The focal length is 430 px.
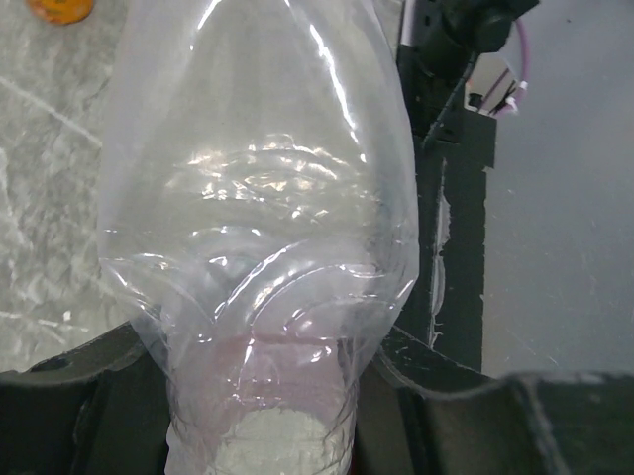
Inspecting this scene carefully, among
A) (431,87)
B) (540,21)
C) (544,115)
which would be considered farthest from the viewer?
(540,21)

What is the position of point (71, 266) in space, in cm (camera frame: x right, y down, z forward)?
(-21.2, 2.5, 35.6)

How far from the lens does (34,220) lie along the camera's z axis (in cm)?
35.9

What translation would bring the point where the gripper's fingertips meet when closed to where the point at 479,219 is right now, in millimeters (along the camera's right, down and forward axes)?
(188, -38, 316)

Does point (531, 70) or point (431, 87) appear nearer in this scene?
point (431, 87)

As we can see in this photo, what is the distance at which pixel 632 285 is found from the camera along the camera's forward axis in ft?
1.608

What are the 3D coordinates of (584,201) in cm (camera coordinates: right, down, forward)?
(30.7, -4.1, 50.8)

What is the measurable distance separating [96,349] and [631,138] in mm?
663

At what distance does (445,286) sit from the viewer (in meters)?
0.432

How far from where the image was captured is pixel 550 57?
0.565 metres

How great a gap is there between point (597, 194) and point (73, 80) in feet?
1.925

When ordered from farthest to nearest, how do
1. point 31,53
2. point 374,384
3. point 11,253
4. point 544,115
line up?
point 544,115 → point 31,53 → point 11,253 → point 374,384

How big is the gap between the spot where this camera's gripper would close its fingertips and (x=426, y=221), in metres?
0.328

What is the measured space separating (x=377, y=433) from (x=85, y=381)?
0.048m

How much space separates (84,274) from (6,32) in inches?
10.38

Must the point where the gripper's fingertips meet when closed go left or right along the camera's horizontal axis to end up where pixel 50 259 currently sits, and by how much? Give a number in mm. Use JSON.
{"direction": "left", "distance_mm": 215}

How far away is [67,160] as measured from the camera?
38.1 cm

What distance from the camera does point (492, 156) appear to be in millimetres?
494

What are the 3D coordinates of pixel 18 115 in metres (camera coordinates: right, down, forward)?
(-0.281, -0.115, 0.382)

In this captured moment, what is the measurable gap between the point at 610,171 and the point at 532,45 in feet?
0.615

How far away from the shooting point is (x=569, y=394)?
0.113 ft

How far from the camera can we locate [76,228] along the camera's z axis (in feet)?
1.200

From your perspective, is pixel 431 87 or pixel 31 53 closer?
pixel 31 53

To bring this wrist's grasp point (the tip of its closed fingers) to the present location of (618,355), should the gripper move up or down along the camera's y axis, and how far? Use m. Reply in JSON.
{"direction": "down", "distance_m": 0.105}

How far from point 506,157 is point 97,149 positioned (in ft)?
1.428

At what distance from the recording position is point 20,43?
403 millimetres
